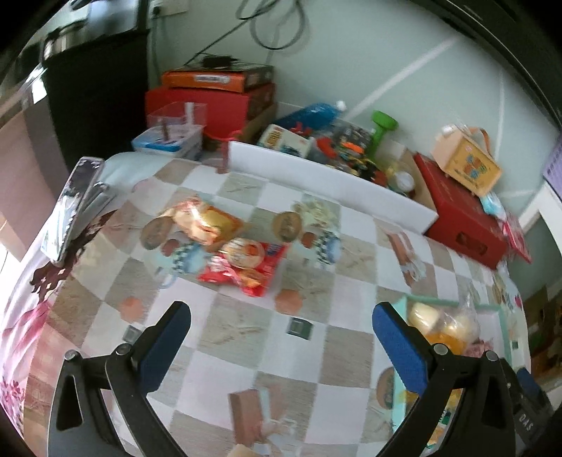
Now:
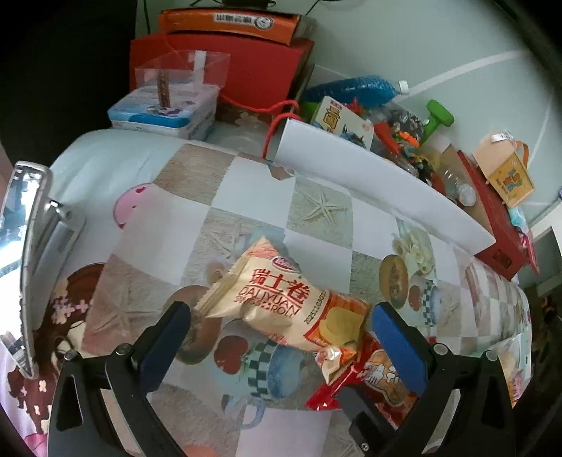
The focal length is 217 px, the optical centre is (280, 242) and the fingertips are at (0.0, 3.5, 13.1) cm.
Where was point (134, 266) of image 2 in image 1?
[137, 207]
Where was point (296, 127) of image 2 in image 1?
[235, 145]
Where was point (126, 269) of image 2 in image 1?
[132, 207]
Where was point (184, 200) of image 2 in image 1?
[167, 183]
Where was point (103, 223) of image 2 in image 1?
[125, 194]
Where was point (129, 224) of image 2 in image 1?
[138, 190]
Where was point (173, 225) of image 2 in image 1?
[159, 193]
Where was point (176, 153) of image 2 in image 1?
[167, 163]
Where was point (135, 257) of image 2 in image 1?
[138, 204]
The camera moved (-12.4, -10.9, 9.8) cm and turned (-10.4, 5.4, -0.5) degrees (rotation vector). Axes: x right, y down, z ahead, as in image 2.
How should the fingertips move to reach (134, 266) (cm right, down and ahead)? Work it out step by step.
Same point in image 1: (137, 207)
Lens distortion: too large to triangulate
Depth by eye ≈ 12.0 cm
Right of the camera ≈ -9.7 cm
Down from the camera ≈ 1.6 cm
From the fingertips = (right, down, depth) − fingertips = (-9.7, 1.6, 12.0) − (0.0, 3.5, 13.1) = (-9.7, -1.9, -1.1) cm
Between the fingers? no
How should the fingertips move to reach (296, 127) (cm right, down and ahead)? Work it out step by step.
Same point in image 1: (235, 145)
Lens distortion: too large to triangulate
Depth by eye ≈ 19.8 cm
Right of the camera ≈ 1.7 cm
Down from the camera ≈ -11.7 cm
From the fingertips = (right, down, depth) − fingertips = (1.7, -11.7, 19.8) − (0.0, 3.5, 13.1) = (1.7, -15.2, 6.7) cm
Between the fingers? no
